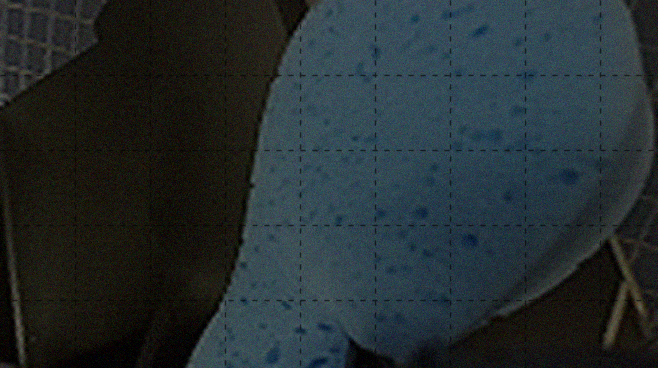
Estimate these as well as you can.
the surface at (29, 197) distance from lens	29.7 centimetres
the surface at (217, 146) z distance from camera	20.1 centimetres
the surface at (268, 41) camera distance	19.1 centimetres
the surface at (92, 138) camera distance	27.8 centimetres
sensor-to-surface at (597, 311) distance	14.8 centimetres
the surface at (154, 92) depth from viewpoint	21.4 centimetres
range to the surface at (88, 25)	54.8 centimetres
